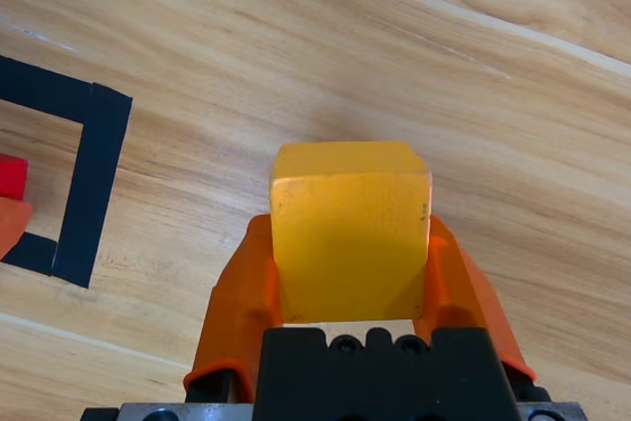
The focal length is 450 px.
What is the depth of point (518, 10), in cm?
20.5
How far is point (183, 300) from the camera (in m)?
0.23
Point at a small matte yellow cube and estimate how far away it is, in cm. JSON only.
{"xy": [352, 202], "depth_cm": 10.7}
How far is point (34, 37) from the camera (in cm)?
20.5
